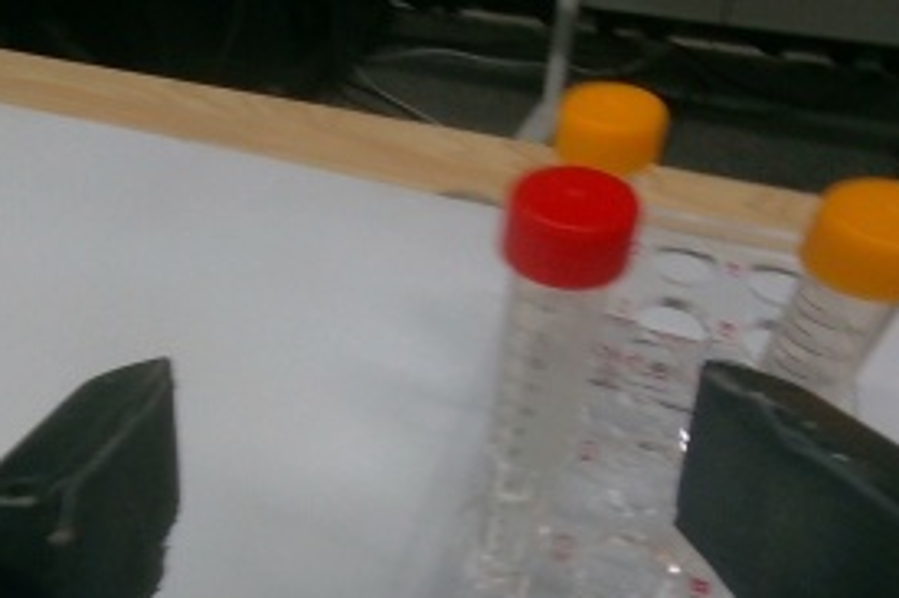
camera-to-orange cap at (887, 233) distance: 11.1 cm.
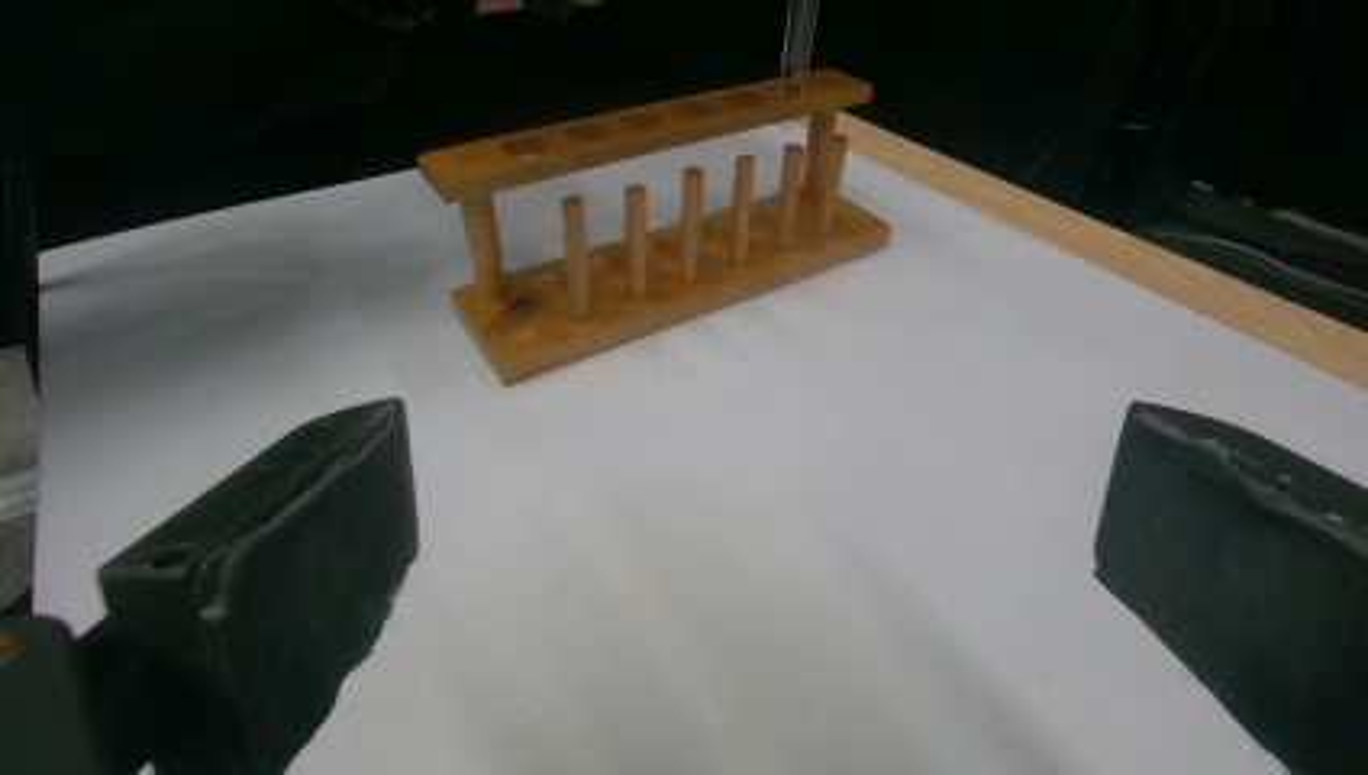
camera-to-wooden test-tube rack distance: 33.3 cm.
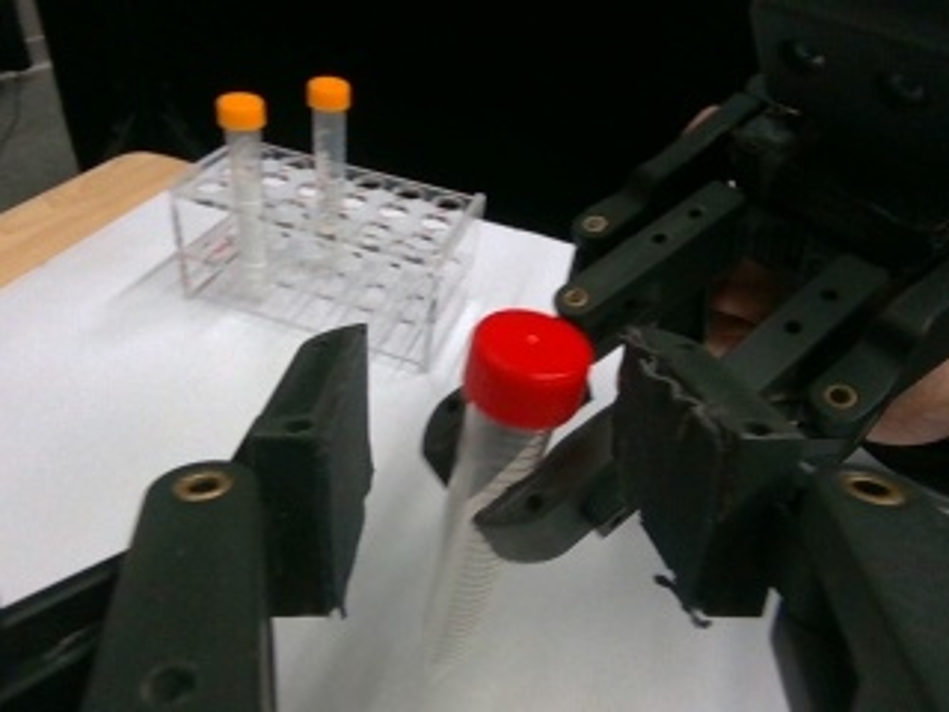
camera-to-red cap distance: 10.4 cm.
